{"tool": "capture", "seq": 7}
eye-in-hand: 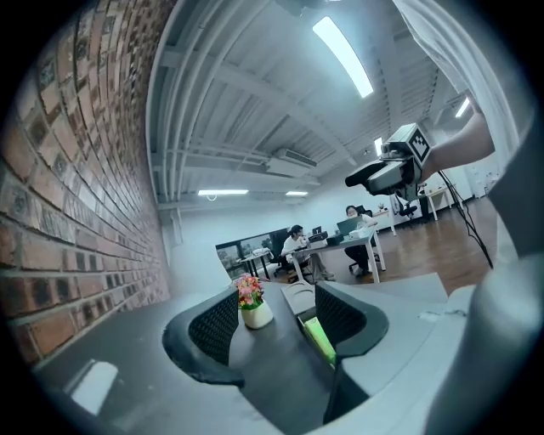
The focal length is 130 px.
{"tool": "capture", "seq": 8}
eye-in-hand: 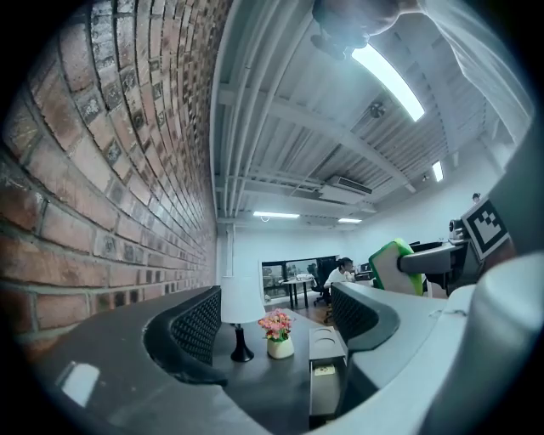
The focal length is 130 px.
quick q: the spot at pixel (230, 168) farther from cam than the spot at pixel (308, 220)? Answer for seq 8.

no

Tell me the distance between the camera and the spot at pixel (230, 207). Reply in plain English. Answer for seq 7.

Depth: 4.08 meters.

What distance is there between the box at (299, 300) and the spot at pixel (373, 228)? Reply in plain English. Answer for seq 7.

roughly 1.61 meters

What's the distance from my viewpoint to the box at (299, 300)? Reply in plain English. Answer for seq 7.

Roughly 0.40 meters.

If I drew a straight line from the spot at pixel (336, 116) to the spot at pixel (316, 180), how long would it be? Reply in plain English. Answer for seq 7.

The distance is about 2.84 meters.

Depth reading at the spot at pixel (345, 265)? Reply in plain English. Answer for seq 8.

Estimated at 1.97 meters.

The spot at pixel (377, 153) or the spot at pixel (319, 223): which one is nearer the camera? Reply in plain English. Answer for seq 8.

I'd say the spot at pixel (377, 153).

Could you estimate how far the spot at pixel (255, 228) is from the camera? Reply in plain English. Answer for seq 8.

I'd estimate 4.13 meters.

